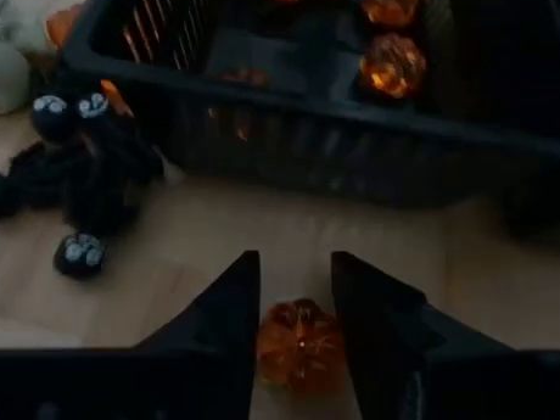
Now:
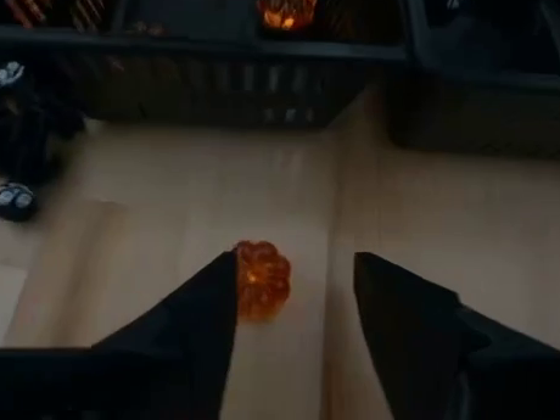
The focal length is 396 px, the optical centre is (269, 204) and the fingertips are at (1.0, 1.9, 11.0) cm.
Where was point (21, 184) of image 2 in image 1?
[92, 236]
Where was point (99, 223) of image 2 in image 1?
[169, 290]
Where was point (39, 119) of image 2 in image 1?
[121, 163]
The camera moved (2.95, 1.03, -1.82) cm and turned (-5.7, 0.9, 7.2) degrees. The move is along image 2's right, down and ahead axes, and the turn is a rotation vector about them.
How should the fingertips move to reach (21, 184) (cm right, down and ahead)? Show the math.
Same point in image 1: (92, 236)
Lens distortion: small
Without the rotation = (92, 236) rotated by (5.7, -0.9, -7.2) degrees = (89, 219)
Shift in x = 89 - 21 = 68 px
Pixels from centre = 89 - 269 = -180 px
Depth = (focal length * move right - pixels from centre * move ahead) / shift = (396 * 2.95 - (-180) * (-1.82)) / 68 = (1168.2 - 327.6) / 68 = 840.6 / 68 = 12.4 cm
Right of the camera = (x - centre x) * depth / focal length = (21 - 269) * 12.4 / 396 = -7.8 cm
Down from the camera = (y - centre y) * depth / focal length = (184 - 204) * 12.4 / 396 = -0.6 cm
From the fingertips = (right, down, depth) - fingertips = (-7.8, -0.6, 12.4) - (1.0, 1.9, 11.0) = (-8.8, -2.5, 1.4) cm
If I closed now, would that point be between the fingertips? no
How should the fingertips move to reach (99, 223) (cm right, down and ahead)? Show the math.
Same point in image 1: (169, 290)
Lens distortion: small
Without the rotation = (169, 290) rotated by (5.7, -0.9, -7.2) degrees = (173, 262)
Shift in x = 173 - 99 = 74 px
Pixels from centre = 173 - 269 = -96 px
Depth = (focal length * move right - pixels from centre * move ahead) / shift = (396 * 2.95 - (-96) * (-1.82)) / 74 = (1168.2 - 174.72) / 74 = 993.48 / 74 = 13.4 cm
Right of the camera = (x - centre x) * depth / focal length = (99 - 269) * 13.4 / 396 = -5.8 cm
Down from the camera = (y - centre y) * depth / focal length = (223 - 204) * 13.4 / 396 = 0.6 cm
From the fingertips = (right, down, depth) - fingertips = (-5.8, 0.6, 13.4) - (1.0, 1.9, 11.0) = (-6.8, -1.3, 2.4) cm
If I closed now, would that point be between the fingertips? no
